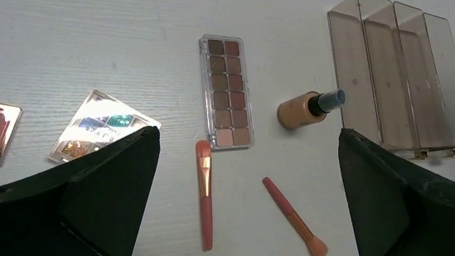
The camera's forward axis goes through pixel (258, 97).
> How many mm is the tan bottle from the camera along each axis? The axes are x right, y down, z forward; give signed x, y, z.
(55, 12, 359)
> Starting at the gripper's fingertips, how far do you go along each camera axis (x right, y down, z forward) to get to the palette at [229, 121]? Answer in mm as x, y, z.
(-28, 10, 214)
